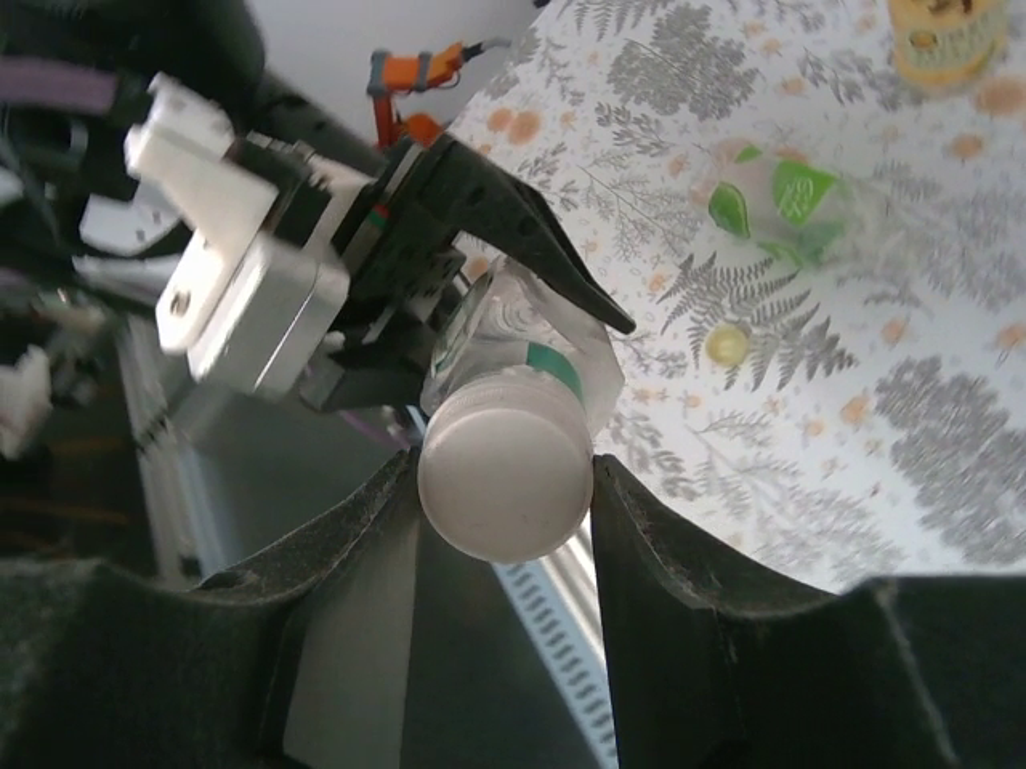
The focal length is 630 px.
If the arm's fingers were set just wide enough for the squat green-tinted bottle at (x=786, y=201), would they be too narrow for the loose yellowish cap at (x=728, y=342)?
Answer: no
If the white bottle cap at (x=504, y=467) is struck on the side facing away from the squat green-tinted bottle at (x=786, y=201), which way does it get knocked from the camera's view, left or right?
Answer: right
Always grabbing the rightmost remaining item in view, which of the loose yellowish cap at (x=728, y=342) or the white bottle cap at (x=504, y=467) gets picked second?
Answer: the white bottle cap
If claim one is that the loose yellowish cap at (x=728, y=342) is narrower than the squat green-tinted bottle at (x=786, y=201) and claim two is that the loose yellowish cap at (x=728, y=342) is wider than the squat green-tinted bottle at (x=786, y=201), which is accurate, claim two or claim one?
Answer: claim one
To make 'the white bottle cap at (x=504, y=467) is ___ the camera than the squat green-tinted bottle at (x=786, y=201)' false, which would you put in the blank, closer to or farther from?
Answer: farther from
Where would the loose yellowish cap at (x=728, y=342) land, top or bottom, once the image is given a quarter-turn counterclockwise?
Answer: top
